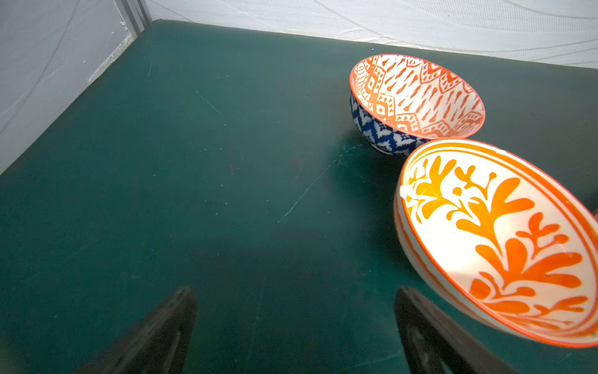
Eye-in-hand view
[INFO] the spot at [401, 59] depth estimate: 22 centimeters.
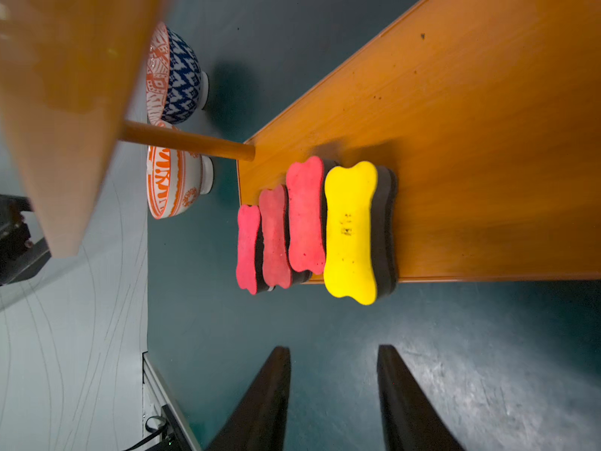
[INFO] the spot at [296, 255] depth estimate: 17 centimeters.
